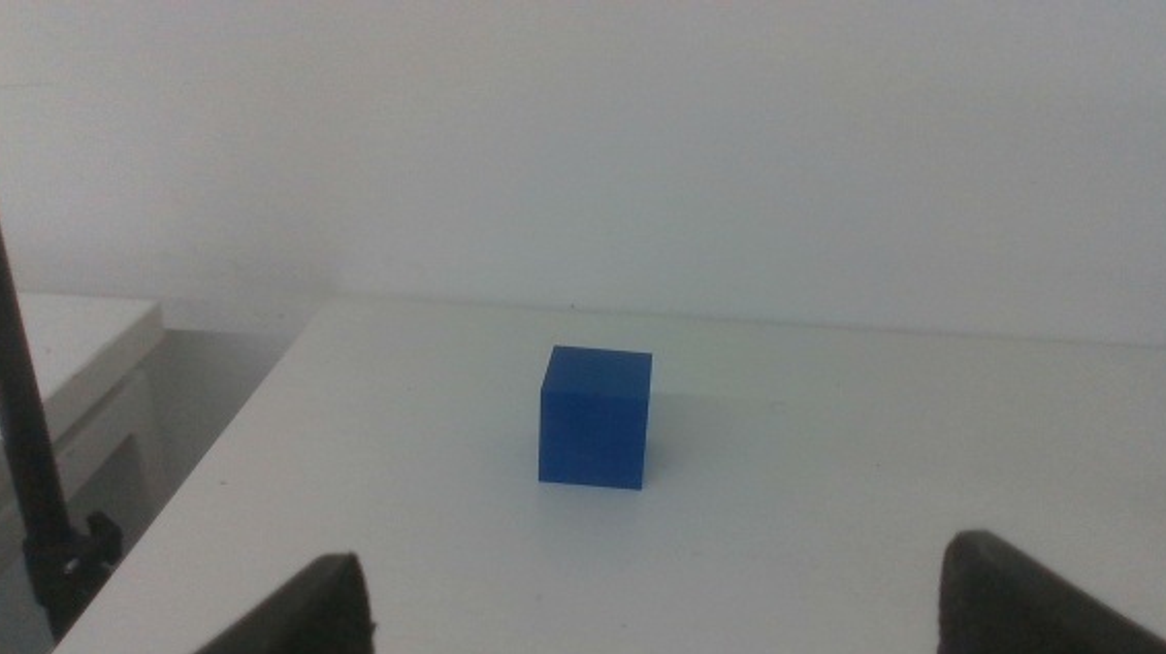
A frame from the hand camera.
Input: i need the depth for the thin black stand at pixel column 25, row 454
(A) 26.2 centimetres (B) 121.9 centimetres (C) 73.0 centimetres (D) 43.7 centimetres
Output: (D) 43.7 centimetres
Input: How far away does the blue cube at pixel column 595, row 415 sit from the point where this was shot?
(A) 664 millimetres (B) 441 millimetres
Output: (B) 441 millimetres
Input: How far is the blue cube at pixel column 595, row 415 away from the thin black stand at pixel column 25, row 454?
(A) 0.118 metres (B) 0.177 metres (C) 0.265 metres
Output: (C) 0.265 metres
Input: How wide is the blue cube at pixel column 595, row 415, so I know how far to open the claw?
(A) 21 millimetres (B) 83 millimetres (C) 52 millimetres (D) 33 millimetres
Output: (C) 52 millimetres
